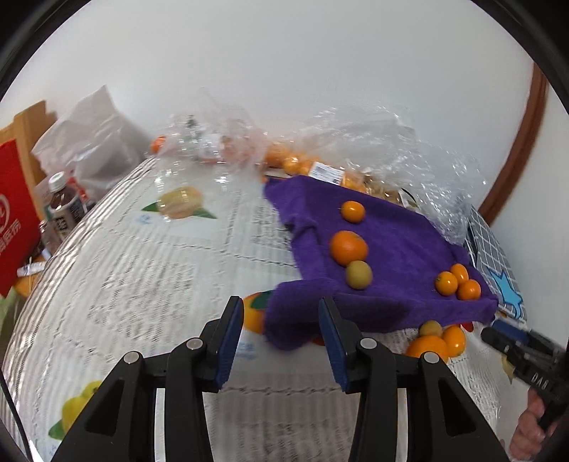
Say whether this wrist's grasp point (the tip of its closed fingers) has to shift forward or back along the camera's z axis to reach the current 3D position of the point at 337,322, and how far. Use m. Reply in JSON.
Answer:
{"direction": "back", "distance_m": 0.040}

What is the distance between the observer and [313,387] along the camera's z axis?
12.8 cm

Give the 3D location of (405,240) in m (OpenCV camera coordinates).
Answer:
(0.204, -0.011, 0.318)

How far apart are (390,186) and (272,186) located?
0.797 feet

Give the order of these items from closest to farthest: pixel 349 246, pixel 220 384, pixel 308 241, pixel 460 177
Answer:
pixel 220 384, pixel 308 241, pixel 349 246, pixel 460 177

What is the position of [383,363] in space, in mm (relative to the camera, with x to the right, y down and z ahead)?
(36, 41, 64)

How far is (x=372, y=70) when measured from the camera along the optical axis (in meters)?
0.315

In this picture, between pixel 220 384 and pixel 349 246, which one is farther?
pixel 349 246

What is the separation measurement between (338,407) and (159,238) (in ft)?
0.693

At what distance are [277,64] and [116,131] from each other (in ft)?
1.118

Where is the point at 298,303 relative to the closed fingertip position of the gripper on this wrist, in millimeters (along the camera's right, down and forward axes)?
(11, 3, 11)

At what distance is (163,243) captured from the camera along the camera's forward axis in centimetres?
18.7

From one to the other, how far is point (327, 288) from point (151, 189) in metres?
0.246

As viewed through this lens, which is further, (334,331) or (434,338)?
(434,338)

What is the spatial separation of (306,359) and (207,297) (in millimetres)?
89

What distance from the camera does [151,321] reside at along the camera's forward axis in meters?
0.132

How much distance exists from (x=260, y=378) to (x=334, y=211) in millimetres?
244

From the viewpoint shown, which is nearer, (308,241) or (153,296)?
(153,296)

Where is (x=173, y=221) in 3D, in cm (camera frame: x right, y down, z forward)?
(-11.5, -2.7, 21.3)

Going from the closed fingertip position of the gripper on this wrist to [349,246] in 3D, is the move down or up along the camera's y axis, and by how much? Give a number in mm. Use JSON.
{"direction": "up", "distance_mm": 35}

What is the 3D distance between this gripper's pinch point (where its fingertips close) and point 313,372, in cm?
6.0

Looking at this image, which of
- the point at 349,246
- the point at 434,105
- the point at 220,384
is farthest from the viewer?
the point at 434,105

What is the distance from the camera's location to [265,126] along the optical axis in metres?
0.412

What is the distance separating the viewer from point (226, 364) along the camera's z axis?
76 mm

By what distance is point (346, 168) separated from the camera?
386mm

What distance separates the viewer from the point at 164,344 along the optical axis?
12.3 centimetres

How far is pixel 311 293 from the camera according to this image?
14.4cm
